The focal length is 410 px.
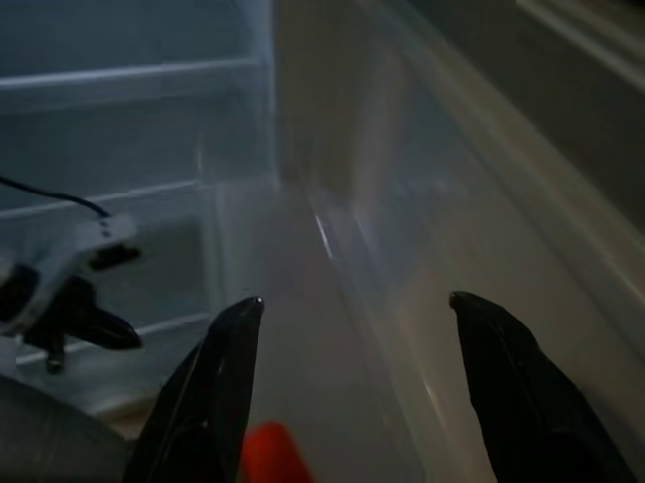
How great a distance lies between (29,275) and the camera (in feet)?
1.215

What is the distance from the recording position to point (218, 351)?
83 millimetres

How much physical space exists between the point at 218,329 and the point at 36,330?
0.372 meters

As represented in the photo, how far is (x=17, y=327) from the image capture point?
0.361 metres

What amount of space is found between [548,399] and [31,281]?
1.397 feet

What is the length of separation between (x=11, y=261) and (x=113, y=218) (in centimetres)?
9.3

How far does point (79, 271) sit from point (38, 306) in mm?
50

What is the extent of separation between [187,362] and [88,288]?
37.7 cm

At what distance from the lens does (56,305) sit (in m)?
0.374

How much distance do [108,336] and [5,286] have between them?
3.71 inches

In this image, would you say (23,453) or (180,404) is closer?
(180,404)

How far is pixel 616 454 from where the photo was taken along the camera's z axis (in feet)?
0.204

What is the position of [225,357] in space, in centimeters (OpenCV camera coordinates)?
(-2.0, 2.4, 8.2)

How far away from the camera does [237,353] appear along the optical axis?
88 mm

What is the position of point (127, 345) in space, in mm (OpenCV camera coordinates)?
(-187, 104, 390)

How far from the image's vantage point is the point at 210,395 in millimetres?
73

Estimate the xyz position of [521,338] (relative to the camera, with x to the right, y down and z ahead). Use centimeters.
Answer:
(4.0, 2.1, 8.3)

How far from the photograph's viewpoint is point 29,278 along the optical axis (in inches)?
14.53

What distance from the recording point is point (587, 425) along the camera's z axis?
66 mm
